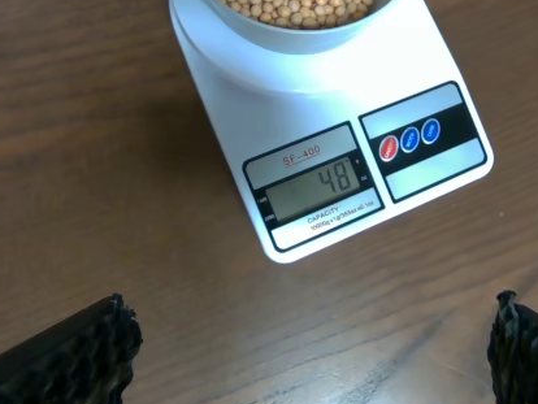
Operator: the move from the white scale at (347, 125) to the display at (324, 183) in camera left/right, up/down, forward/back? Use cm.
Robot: Left: 1.4 cm, down: 3.4 cm and back: 0.6 cm
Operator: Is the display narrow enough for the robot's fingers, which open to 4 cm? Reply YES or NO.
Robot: YES
